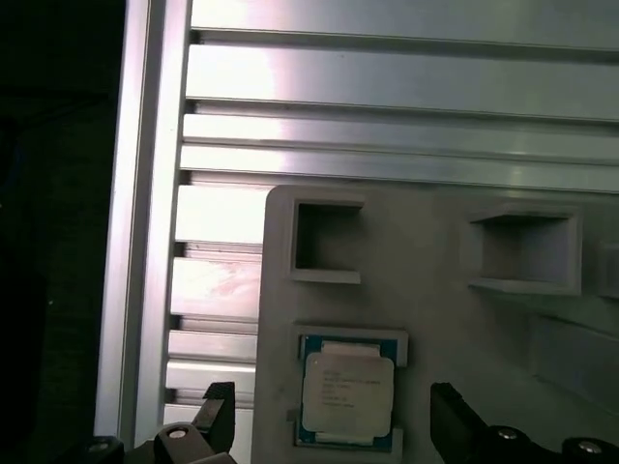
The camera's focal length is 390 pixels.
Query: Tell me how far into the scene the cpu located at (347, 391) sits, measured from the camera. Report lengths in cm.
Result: 18.4
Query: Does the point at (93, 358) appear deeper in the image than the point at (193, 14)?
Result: yes
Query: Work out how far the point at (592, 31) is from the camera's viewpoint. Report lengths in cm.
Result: 21.0
